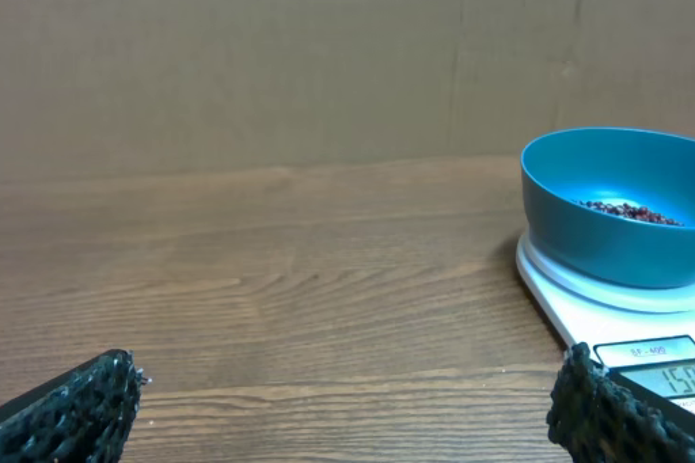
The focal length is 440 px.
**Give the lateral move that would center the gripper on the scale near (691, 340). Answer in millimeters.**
right by 223 millimeters

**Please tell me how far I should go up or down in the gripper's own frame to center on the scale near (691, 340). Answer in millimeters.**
down by 125 millimeters

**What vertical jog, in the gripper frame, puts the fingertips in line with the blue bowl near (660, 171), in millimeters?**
down by 57 millimeters

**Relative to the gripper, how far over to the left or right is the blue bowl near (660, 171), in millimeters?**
right by 266 millimeters

